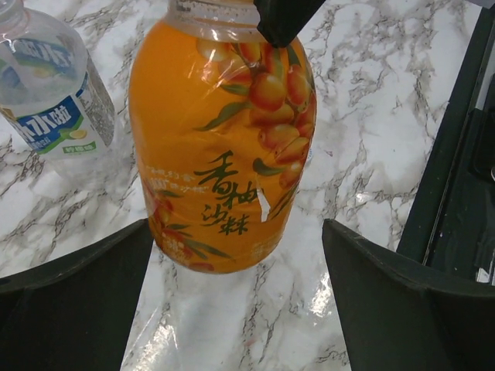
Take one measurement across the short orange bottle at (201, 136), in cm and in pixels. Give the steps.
Actual size ≈ 5.7 cm
Edges: (134, 136), (312, 136)
Size in the image = 312 − 134 = 178 px
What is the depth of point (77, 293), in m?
0.084
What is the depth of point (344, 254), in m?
0.117
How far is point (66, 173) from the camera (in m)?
0.271
